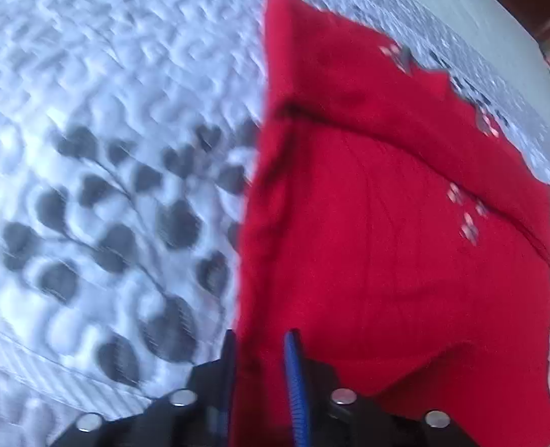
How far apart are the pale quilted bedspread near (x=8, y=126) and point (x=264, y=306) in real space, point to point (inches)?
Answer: Close to 6.9 in.
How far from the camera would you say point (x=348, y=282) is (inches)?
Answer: I'd estimate 6.7 in.
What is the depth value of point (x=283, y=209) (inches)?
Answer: Somewhere near 6.7 in.
